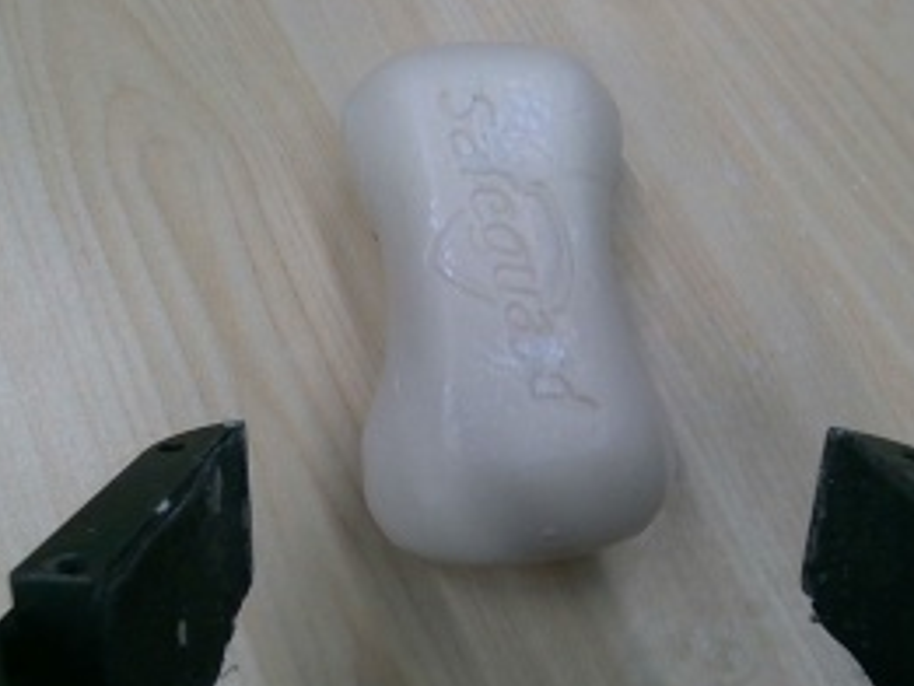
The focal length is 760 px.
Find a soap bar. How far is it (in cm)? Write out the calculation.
Pixel: (509, 288)
Opposite edges: (494, 46), (521, 563)
Size in the image = √((521 - 494)² + (563 - 46)²) = 518 px
Real size ≈ 8.9 cm
Distance from the camera = focal length × real size / size in the image = 760 × 8.9 / 518 = 13.1 cm
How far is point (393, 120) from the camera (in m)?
0.13
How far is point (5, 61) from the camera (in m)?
0.15
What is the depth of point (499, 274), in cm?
12.1
